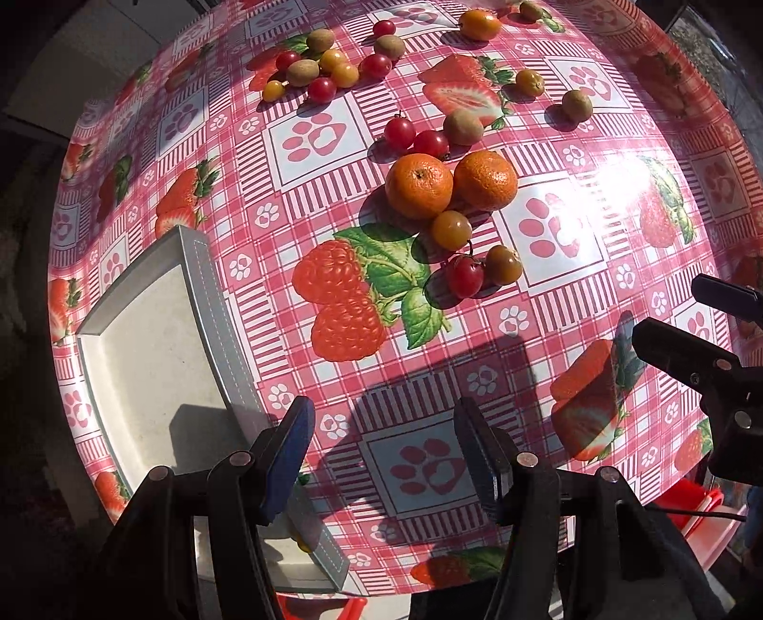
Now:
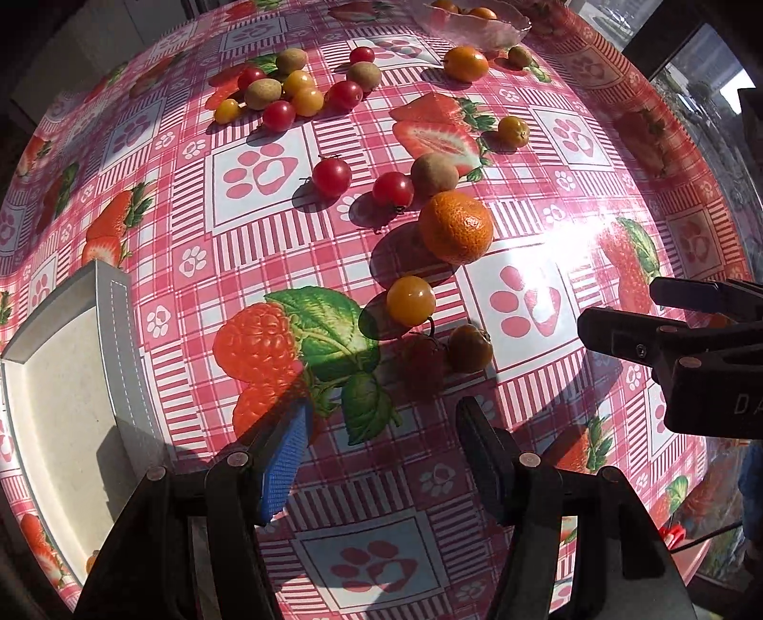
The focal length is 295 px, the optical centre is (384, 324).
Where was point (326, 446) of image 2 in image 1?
[389, 351]
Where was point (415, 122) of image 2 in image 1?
[441, 82]
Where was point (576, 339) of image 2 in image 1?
[599, 261]
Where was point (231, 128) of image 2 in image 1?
[280, 104]
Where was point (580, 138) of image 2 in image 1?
[596, 83]
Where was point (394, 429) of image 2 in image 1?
[445, 334]
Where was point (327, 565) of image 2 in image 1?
[388, 467]
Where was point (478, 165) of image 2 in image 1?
[501, 115]
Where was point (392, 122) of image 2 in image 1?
[422, 84]
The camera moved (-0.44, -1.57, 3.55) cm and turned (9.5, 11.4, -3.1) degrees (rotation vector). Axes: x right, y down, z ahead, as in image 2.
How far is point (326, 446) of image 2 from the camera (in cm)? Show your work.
In image 1: (389, 351)
Lens distortion: too large to triangulate
Estimated depth ≈ 13.6 cm
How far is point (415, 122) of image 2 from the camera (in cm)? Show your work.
In image 1: (441, 82)
Lens distortion: too large to triangulate
Estimated depth ≈ 16.7 cm
